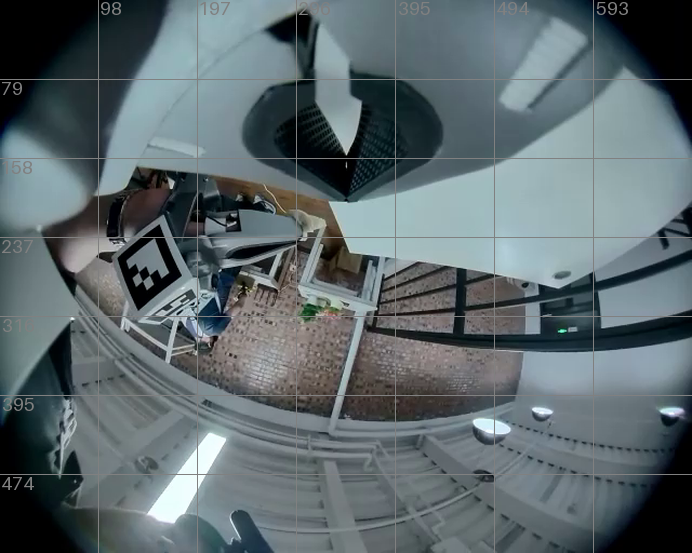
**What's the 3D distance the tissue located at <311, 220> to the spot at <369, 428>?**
3.06 m

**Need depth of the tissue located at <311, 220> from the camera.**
0.20 m

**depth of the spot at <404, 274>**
2.69 m

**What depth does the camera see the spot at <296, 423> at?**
1.84 m

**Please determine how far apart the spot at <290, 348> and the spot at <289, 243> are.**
2.28 m

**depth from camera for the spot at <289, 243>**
0.19 m

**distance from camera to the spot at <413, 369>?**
2.43 m

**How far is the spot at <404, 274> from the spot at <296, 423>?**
2.88 m

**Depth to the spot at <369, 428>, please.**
2.02 m

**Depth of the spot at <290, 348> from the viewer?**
2.11 m

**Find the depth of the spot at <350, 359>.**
2.12 m

